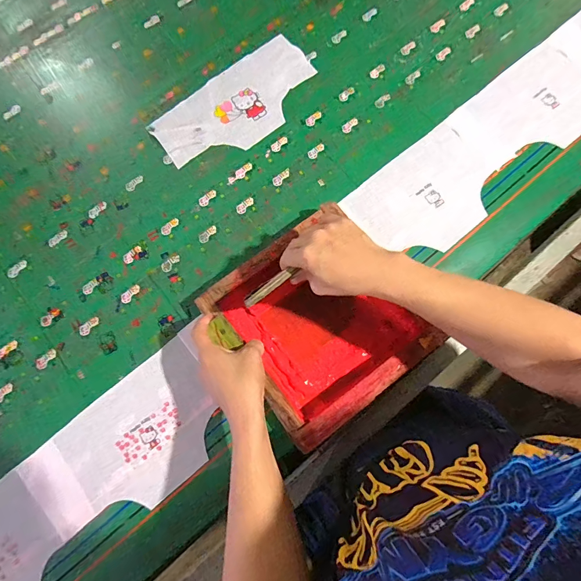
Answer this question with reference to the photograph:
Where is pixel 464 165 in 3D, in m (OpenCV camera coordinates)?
(0.286, -0.206, 0.598)

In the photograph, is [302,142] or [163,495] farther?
[302,142]

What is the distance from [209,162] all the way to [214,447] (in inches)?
17.68

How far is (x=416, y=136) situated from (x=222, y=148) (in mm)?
327

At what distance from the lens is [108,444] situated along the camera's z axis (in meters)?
0.515

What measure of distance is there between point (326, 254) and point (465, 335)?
0.560 feet

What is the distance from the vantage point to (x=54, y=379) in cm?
54.0

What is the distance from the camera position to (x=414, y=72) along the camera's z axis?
64.0 centimetres

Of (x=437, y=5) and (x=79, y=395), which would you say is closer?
(x=79, y=395)

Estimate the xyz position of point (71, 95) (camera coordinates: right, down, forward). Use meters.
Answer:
(-0.387, -0.345, 0.643)

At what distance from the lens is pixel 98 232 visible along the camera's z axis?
23.09 inches

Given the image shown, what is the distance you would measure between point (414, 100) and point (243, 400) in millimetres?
570

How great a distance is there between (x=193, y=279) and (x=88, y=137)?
0.320 meters

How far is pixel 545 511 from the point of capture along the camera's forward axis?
24.7 cm

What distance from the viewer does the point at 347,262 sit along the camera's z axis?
40.2 centimetres

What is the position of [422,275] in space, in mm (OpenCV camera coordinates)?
(143, -16, 395)

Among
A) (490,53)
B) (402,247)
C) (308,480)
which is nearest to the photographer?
(308,480)

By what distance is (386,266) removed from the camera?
1.312 feet

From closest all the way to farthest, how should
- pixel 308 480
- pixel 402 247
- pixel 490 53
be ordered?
1. pixel 308 480
2. pixel 402 247
3. pixel 490 53

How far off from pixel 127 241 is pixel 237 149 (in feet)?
0.781

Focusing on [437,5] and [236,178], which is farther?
[437,5]

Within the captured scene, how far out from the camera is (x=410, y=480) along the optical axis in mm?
375

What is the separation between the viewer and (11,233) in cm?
59.5
